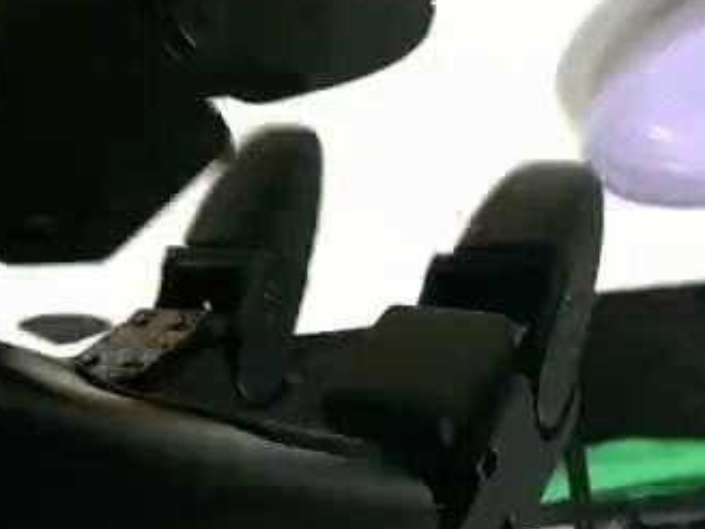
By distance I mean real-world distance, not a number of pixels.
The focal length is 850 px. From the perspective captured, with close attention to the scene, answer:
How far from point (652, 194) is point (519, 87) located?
0.103m

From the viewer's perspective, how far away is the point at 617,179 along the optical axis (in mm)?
364

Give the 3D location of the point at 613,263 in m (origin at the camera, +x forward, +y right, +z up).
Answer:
(0.528, 0.168, 0.001)

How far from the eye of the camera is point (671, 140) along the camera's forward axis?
1.173 feet

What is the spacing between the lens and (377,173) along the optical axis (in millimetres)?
380

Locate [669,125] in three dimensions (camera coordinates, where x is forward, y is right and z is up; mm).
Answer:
(347, 135, 59)

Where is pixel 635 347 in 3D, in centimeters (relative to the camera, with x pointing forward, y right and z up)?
(91.3, 31.6, -9.3)

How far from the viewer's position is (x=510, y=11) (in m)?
0.273

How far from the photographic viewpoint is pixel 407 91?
316 millimetres

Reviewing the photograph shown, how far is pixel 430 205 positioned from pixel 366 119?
9.3 centimetres

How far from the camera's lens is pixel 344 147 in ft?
1.169

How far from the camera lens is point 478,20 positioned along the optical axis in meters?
0.276

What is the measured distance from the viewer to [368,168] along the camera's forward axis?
37.8 cm

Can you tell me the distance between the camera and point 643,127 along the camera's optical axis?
1.126ft
